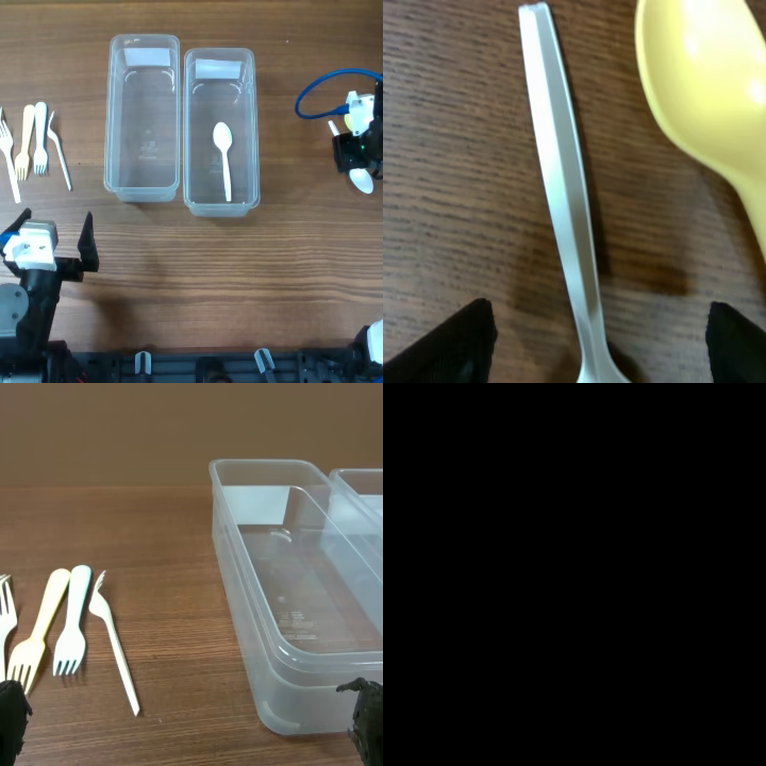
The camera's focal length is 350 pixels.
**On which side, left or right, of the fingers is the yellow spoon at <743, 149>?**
Right.

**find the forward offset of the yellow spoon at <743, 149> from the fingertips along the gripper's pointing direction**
Roughly 0.015 meters.

